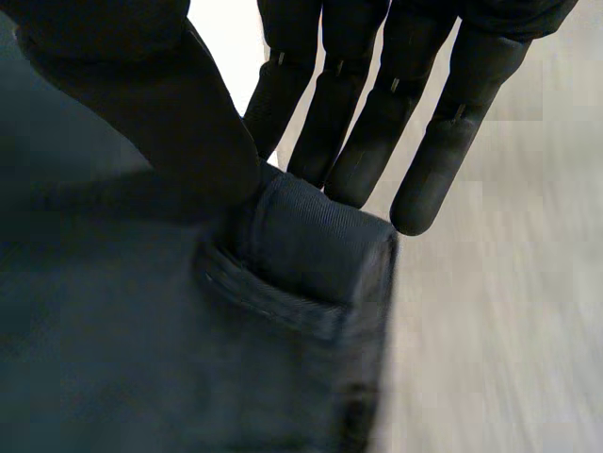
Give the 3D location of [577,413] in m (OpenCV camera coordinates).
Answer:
(0.364, 0.249, 0.481)

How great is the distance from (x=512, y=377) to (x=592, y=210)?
0.26 meters

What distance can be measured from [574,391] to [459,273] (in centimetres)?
20.4

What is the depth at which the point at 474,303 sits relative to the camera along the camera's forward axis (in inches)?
21.57

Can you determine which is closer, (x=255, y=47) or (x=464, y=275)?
(x=464, y=275)

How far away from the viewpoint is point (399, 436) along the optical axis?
54.6 cm

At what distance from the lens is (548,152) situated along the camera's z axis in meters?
0.56

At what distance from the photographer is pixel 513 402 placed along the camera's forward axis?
1.663ft

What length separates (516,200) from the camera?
1.826 feet

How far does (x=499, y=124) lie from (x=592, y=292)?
0.28 m

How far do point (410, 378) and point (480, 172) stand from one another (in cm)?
33.7

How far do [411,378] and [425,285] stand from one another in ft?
0.47

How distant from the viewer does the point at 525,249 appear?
54.0cm

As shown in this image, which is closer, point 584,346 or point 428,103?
point 584,346

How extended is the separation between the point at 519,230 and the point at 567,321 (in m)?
0.14

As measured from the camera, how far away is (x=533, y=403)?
19.64 inches

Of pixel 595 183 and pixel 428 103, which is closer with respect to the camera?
pixel 595 183

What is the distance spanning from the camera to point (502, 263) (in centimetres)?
54.6

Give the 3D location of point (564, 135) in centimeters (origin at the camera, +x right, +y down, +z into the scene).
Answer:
(40.0, -13.2, 55.2)

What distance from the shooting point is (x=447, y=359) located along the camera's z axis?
546 millimetres

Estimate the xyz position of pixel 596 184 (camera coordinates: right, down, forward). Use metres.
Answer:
(0.427, -0.056, 0.525)
